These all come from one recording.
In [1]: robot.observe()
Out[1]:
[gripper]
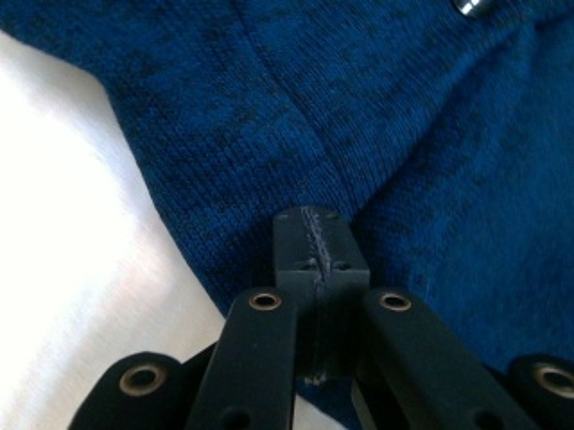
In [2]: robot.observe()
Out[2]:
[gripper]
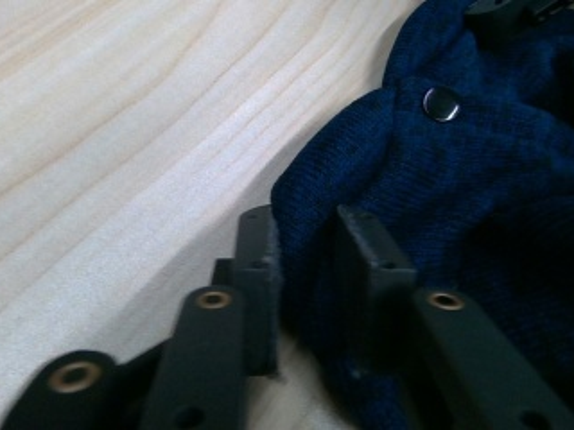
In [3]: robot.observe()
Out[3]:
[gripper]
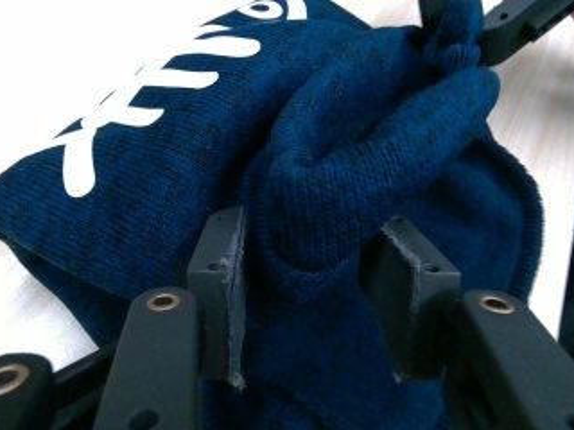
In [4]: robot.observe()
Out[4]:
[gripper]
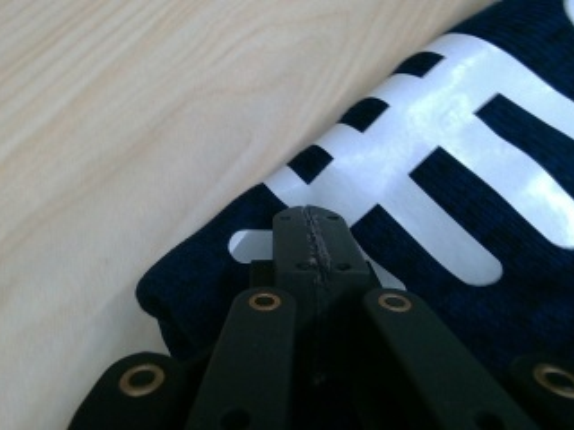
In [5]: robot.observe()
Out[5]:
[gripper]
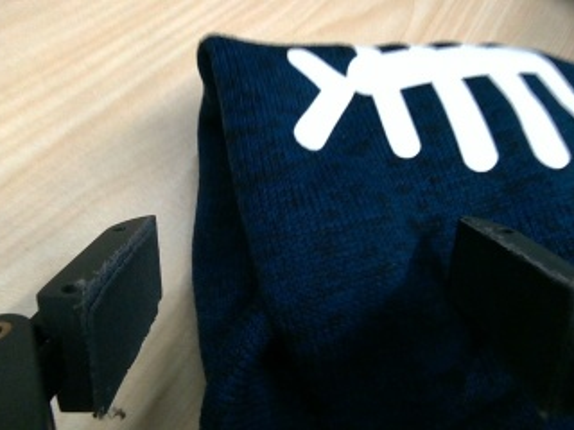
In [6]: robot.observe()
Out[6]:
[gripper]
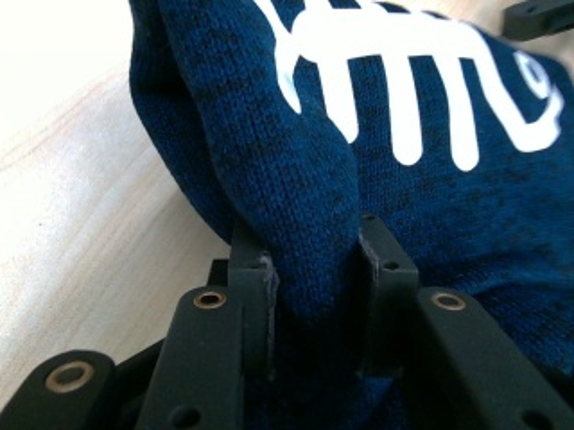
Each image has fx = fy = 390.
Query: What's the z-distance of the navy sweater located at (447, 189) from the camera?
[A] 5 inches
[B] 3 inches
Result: [A] 5 inches
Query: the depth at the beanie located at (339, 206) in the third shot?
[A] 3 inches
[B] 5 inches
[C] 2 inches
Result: [A] 3 inches
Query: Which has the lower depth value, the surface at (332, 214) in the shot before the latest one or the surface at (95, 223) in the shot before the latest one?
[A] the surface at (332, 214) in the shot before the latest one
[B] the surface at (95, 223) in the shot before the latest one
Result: [A] the surface at (332, 214) in the shot before the latest one
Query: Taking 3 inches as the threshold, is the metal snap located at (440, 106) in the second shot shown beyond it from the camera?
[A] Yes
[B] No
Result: [A] Yes
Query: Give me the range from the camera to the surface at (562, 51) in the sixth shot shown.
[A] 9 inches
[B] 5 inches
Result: [A] 9 inches
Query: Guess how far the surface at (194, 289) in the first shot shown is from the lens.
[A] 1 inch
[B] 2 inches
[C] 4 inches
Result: [C] 4 inches
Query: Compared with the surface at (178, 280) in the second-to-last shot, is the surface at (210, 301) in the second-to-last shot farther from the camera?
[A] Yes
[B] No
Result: [B] No
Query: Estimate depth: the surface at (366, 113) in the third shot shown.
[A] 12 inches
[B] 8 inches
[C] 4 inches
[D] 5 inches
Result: [D] 5 inches
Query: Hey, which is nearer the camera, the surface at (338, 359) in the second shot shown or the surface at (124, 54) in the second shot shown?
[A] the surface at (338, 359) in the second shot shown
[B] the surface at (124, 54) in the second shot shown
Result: [A] the surface at (338, 359) in the second shot shown
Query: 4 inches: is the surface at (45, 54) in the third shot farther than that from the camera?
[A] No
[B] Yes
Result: [B] Yes
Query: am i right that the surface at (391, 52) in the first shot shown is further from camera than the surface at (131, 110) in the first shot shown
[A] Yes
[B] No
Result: [A] Yes
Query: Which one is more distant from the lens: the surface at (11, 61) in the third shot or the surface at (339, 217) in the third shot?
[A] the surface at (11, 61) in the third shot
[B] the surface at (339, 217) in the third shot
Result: [A] the surface at (11, 61) in the third shot
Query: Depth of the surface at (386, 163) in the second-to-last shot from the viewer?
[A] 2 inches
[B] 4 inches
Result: [B] 4 inches
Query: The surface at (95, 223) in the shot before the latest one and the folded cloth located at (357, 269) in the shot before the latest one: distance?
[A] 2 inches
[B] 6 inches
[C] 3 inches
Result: [C] 3 inches
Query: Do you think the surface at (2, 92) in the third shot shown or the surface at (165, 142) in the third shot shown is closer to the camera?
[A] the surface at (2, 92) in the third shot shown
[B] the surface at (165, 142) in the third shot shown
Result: [B] the surface at (165, 142) in the third shot shown
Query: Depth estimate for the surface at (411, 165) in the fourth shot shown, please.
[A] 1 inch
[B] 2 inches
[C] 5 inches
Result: [C] 5 inches
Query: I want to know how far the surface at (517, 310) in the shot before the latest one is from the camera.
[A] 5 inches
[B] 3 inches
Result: [B] 3 inches
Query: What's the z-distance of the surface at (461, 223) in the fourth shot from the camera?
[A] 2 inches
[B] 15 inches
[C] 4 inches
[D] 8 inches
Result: [C] 4 inches
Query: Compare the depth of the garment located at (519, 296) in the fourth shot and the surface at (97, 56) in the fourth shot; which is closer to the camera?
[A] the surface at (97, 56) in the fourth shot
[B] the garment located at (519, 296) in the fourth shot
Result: [B] the garment located at (519, 296) in the fourth shot
